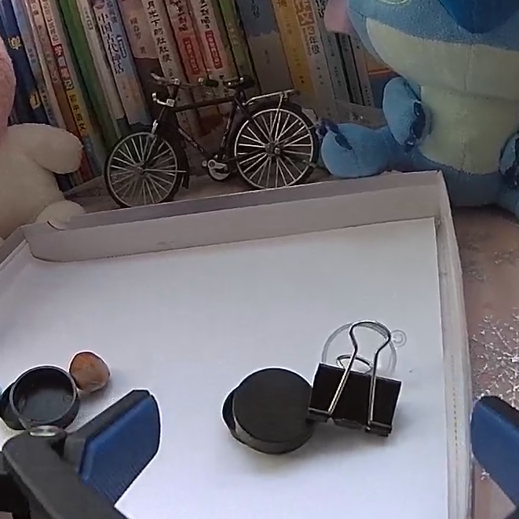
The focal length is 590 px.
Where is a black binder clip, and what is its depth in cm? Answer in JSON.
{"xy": [351, 398], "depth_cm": 21.8}
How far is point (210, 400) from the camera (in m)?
0.26
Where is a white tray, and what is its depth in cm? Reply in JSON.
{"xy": [194, 295], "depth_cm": 32.6}
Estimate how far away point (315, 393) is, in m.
0.22
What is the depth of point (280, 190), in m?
0.35
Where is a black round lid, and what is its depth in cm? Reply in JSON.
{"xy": [268, 409], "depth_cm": 22.1}
